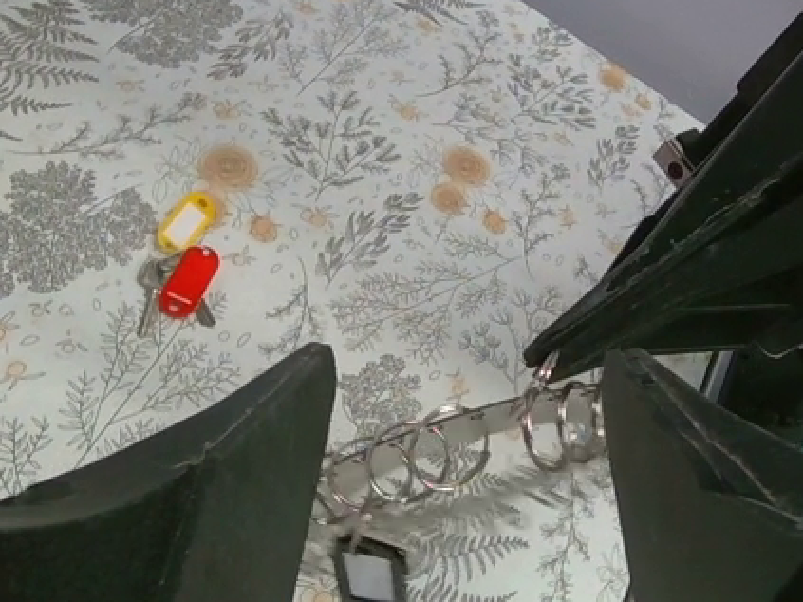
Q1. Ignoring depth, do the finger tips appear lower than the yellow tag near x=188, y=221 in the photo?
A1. yes

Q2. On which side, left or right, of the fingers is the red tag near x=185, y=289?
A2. left

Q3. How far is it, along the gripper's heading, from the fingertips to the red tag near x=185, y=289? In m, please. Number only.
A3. 0.191

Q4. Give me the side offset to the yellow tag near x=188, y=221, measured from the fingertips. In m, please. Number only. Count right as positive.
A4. -0.182

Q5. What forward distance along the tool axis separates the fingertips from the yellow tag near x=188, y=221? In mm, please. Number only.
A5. 241

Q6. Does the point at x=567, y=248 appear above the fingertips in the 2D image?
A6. yes

